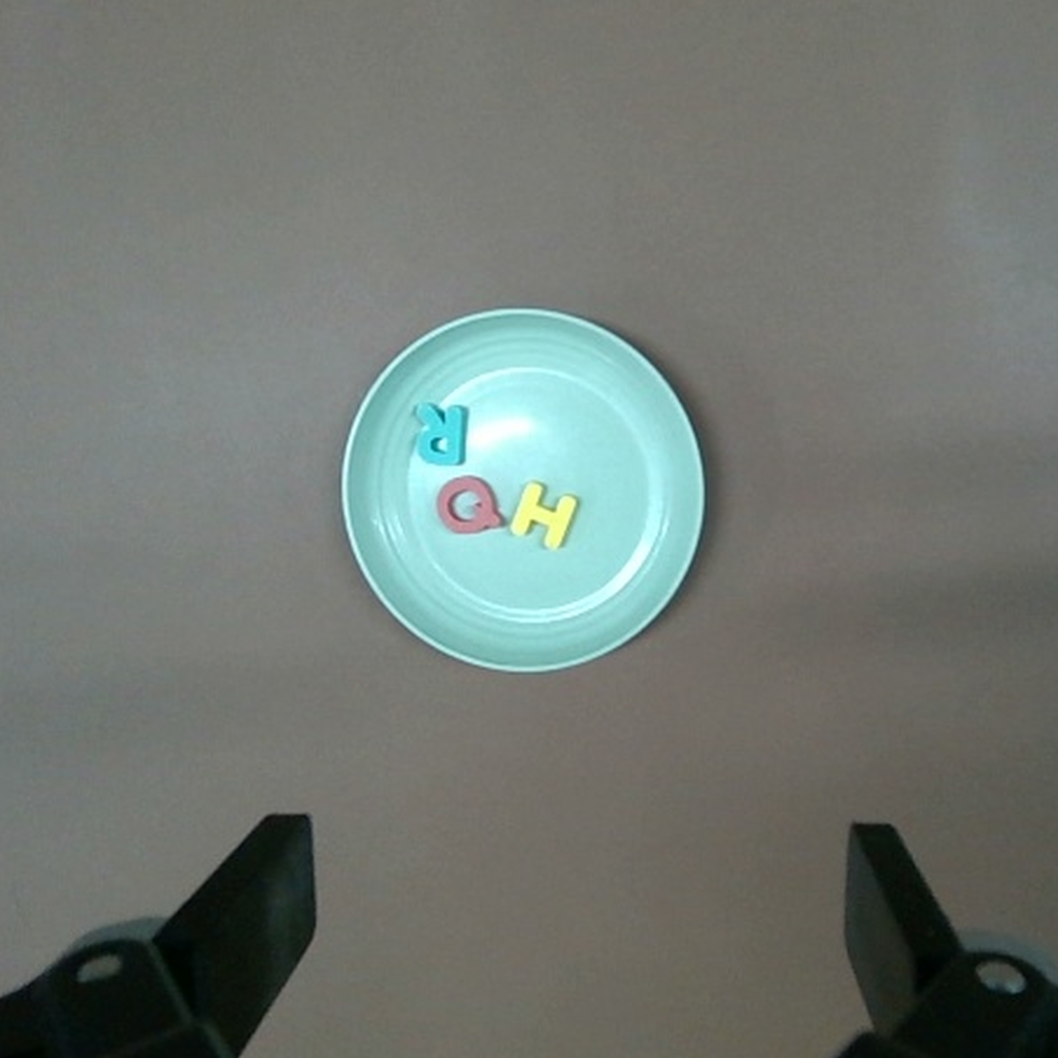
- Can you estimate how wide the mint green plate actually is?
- 200 millimeters
